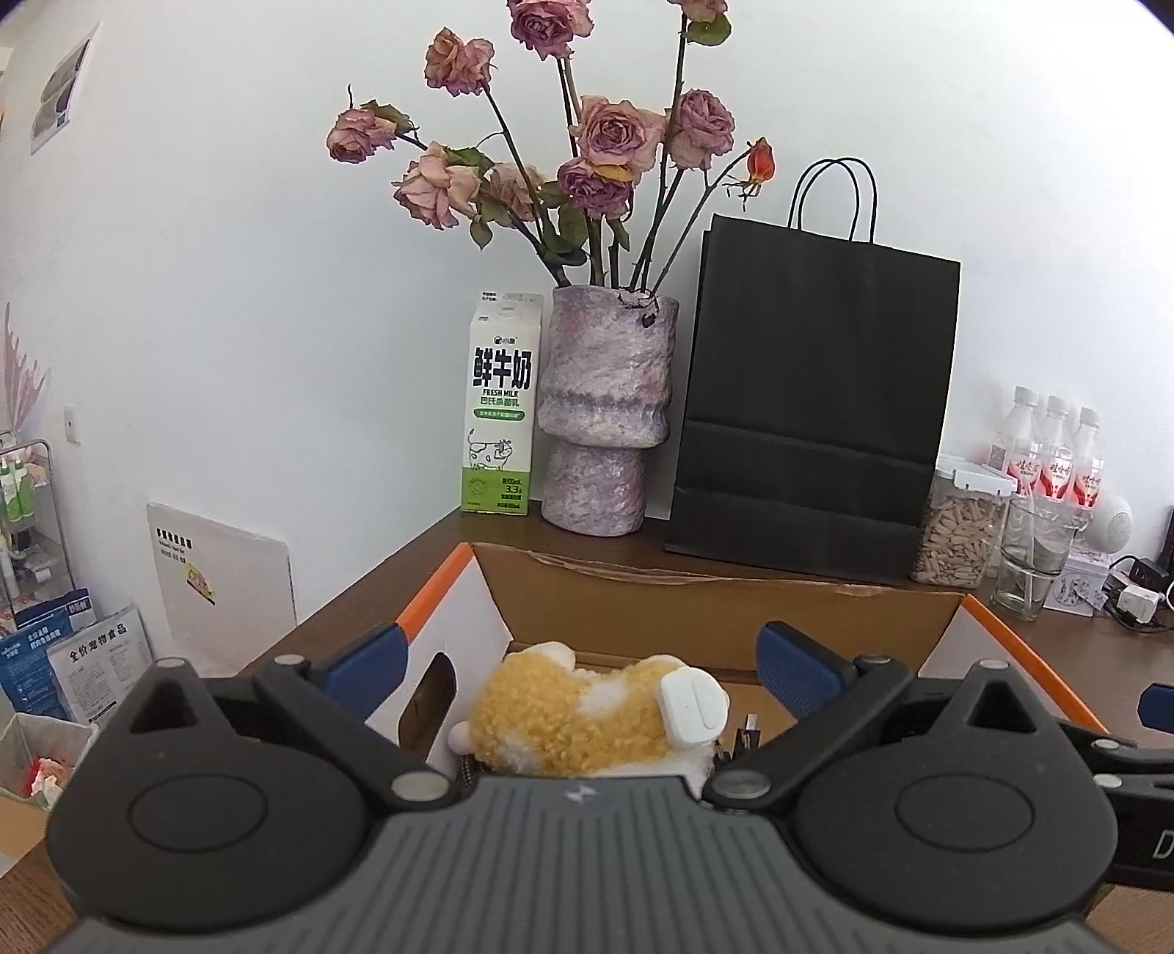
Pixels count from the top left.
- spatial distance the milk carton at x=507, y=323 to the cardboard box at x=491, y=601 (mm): 318
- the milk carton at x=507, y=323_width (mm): 70
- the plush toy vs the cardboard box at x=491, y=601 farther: cardboard box
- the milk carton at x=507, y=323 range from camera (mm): 532
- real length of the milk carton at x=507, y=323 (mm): 233
